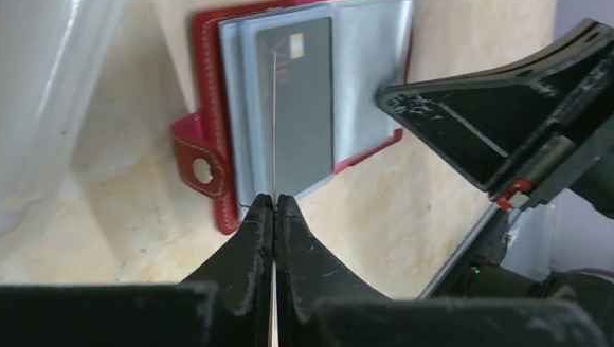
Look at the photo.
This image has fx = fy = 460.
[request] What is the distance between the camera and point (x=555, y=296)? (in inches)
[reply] Point (x=555, y=296) is at a depth of 16 in.
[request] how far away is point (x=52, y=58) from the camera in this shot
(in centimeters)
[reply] Looking through the camera, point (x=52, y=58) is about 14 cm away.
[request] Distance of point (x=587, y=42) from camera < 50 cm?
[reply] Yes.
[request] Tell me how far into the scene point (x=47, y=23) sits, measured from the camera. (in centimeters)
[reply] From where the picture was taken, point (x=47, y=23) is about 14 cm away.
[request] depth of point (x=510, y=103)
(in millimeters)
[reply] The distance from the camera to point (x=510, y=103) is 250 mm.
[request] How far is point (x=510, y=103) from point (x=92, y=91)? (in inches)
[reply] Point (x=92, y=91) lies at a distance from point (x=510, y=103) of about 8 in.
